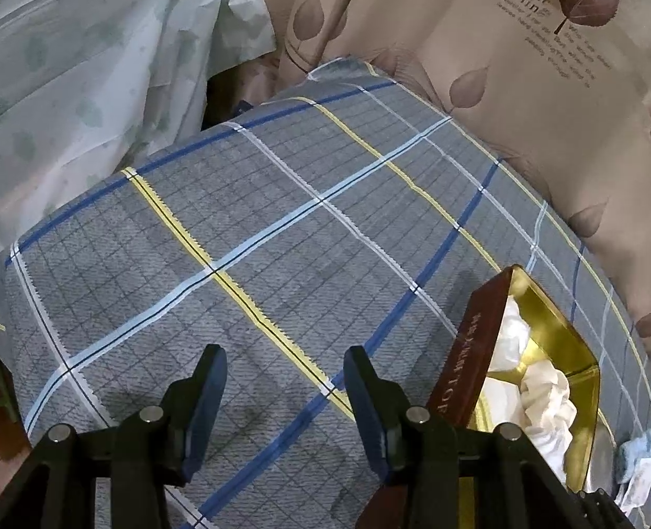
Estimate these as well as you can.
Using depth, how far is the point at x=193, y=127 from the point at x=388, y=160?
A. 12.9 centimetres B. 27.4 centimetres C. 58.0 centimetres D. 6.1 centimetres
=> C. 58.0 centimetres
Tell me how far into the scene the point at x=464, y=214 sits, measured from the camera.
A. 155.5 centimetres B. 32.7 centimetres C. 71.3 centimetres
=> B. 32.7 centimetres
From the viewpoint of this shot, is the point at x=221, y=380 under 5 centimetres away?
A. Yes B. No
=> B. No
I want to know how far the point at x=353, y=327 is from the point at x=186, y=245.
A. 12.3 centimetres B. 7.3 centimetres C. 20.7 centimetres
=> A. 12.3 centimetres
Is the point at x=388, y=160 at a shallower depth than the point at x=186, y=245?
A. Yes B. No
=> B. No
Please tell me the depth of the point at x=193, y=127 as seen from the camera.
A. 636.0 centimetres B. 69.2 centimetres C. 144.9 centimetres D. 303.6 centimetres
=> B. 69.2 centimetres
